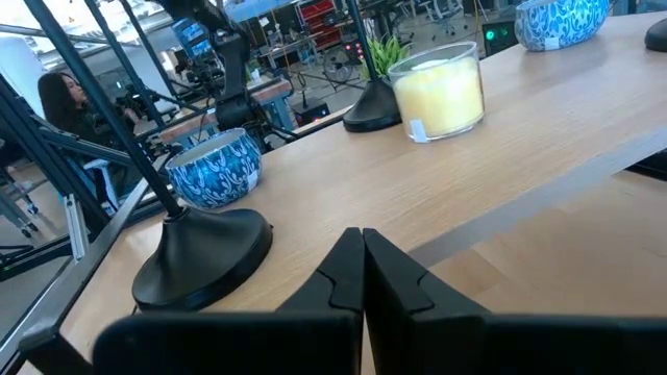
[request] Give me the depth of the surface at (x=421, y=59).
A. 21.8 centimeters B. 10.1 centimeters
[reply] A
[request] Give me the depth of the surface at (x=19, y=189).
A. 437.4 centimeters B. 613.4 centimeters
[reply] A
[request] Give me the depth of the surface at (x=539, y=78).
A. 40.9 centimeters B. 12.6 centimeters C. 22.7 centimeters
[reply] C
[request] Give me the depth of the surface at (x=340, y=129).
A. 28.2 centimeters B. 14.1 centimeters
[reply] A
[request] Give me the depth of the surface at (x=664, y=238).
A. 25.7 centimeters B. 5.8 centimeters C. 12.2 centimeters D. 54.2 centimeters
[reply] A
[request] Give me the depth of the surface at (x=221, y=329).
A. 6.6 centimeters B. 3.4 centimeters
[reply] B
